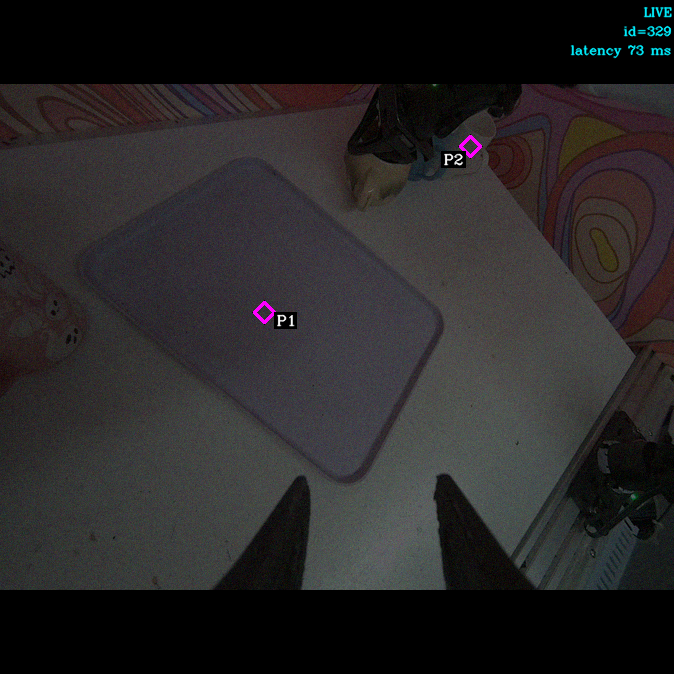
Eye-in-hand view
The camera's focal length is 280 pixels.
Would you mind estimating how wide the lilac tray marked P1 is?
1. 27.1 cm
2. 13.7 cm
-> 1. 27.1 cm
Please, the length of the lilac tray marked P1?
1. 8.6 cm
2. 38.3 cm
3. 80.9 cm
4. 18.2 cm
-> 2. 38.3 cm
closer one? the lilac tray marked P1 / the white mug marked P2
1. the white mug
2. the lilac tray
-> 2. the lilac tray
